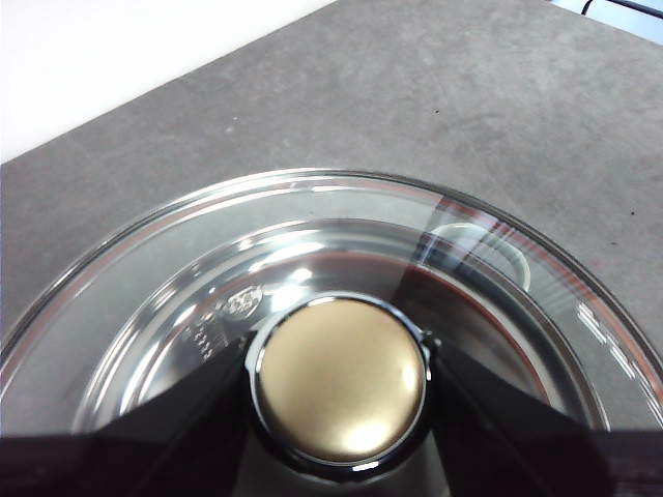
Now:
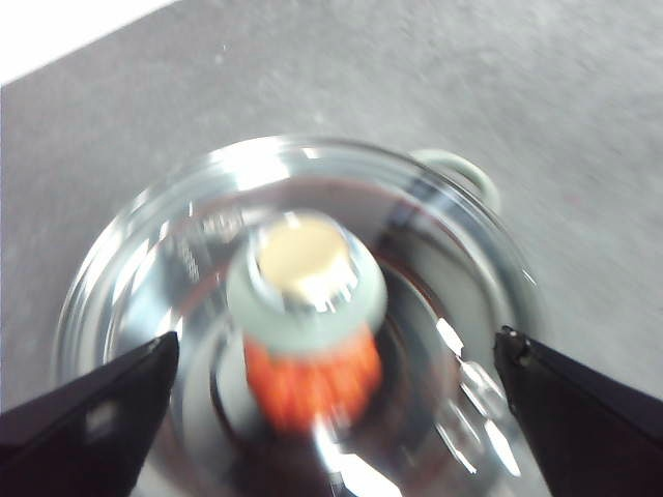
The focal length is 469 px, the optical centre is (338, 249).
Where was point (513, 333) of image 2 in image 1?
on the gripper
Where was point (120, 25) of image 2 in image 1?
[132, 98]
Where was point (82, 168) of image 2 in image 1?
[92, 241]
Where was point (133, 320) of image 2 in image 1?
hidden
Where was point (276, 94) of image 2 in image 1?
[287, 163]
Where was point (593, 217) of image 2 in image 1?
[616, 282]
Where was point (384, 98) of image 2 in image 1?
[395, 165]
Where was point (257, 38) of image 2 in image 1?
[267, 109]
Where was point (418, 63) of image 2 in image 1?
[425, 130]
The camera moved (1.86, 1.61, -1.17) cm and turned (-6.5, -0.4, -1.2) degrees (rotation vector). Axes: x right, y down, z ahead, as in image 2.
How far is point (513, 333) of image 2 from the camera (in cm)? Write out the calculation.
In image 1: it moves with the camera, so can't triangulate
Estimated depth: about 12.5 cm
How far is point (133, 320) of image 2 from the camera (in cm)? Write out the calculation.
In image 1: hidden, so can't triangulate
Estimated depth: about 25.9 cm
